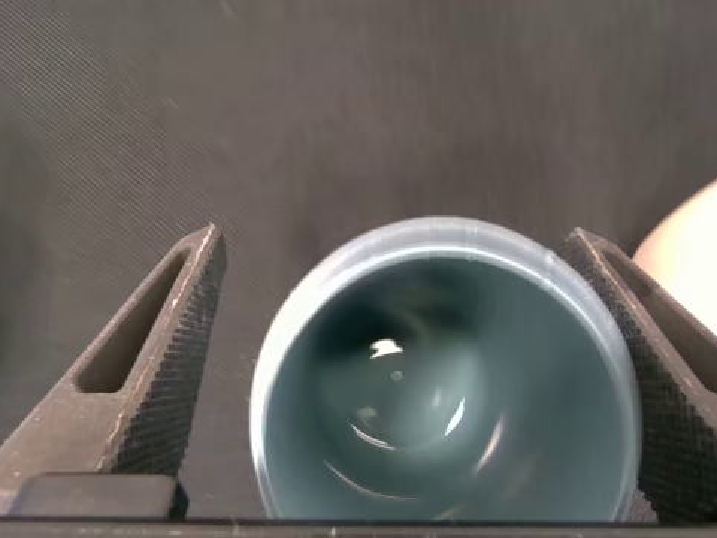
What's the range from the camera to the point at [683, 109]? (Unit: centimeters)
20.5 centimeters

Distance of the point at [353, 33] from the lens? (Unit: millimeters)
212 millimeters

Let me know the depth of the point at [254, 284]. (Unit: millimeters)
191 millimeters

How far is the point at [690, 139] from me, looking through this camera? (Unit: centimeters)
20.3 centimeters

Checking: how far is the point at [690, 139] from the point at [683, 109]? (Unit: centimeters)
1.4 centimeters

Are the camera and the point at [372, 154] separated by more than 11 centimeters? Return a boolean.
True

